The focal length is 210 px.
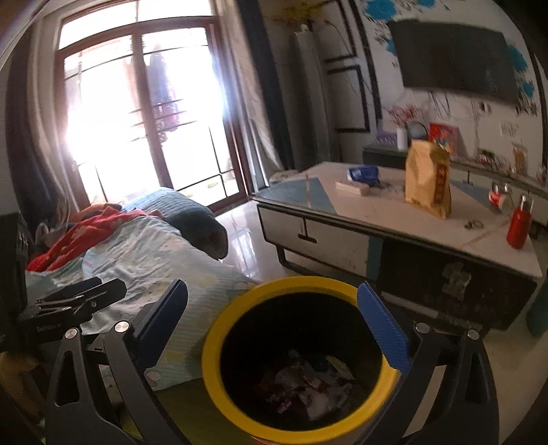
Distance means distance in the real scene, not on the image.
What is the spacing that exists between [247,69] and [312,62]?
73.6 cm

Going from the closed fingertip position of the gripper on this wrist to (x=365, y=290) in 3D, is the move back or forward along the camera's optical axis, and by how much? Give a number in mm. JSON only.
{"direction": "back", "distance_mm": 32}

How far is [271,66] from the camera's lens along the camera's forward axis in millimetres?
1744

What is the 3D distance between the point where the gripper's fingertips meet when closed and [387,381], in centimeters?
21.1

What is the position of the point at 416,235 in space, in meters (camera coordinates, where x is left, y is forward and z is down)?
(-0.439, 0.530, 0.033)

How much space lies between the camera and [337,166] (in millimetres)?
1285

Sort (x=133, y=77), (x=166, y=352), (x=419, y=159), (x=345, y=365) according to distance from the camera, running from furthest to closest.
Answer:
(x=133, y=77) > (x=419, y=159) > (x=345, y=365) > (x=166, y=352)

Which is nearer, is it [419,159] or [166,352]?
[166,352]

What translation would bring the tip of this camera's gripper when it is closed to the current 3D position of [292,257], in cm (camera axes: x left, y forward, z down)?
(-11.4, 107.6, 15.4)

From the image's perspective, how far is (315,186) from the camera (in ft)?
3.407

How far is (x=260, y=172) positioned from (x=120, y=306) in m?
2.027

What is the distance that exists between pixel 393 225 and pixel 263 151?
1.676 m

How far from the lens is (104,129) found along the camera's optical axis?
123.9cm

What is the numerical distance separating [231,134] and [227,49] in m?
0.967

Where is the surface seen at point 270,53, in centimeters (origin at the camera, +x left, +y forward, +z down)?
(2.0, 168.0, -180.8)

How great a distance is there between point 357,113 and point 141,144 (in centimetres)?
224.5

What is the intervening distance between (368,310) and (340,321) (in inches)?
11.04

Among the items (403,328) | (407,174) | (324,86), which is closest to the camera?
(403,328)

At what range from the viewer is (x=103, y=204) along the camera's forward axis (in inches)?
47.73

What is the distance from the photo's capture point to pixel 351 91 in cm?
188.7

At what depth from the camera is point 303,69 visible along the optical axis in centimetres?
179.6

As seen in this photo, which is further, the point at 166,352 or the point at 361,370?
the point at 361,370

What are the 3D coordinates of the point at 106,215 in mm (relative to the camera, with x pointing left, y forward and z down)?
(665, 647, -36)

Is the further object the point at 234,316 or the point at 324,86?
the point at 324,86

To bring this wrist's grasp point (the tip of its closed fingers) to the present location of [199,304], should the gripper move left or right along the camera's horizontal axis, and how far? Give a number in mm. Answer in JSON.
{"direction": "left", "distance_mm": 109}

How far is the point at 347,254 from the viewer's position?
2.590 feet

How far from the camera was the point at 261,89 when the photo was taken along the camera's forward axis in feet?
5.498
